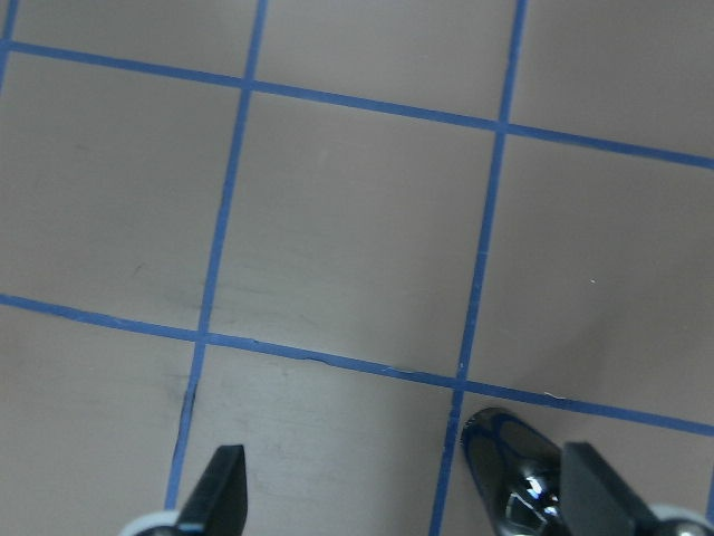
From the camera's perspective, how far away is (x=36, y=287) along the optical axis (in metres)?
0.48

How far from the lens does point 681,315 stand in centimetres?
46.7

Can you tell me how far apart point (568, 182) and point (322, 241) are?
0.762ft

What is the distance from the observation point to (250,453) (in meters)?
0.47

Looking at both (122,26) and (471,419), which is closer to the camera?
(471,419)

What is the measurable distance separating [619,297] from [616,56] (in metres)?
0.22

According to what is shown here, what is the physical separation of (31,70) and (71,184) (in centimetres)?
11.8

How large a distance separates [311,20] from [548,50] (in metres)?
0.22

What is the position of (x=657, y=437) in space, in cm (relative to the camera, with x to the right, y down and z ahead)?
(26.6, 15.3, 46.3)

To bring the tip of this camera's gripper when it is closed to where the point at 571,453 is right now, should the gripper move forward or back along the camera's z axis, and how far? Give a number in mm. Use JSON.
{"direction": "back", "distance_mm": 22}

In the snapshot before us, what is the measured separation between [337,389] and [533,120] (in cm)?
30.7

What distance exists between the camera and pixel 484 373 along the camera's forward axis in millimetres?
469

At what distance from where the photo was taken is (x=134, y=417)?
47.5 cm

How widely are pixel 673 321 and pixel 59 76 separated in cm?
61.5

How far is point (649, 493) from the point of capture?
46.2cm

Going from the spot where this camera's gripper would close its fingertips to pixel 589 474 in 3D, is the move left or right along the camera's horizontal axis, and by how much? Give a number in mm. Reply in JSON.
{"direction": "right", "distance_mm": 45}

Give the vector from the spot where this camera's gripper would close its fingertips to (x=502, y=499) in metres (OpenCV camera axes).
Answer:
(0.076, 0.087, 0.162)

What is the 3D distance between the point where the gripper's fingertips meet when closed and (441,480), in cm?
34.0

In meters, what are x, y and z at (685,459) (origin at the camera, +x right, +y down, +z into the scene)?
(0.291, 0.173, 0.462)

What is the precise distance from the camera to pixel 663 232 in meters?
0.47

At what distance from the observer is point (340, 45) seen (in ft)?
1.59

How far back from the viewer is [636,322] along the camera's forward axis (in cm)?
46.8

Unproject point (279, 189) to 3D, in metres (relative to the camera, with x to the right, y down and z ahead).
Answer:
(-0.077, -0.072, 0.480)
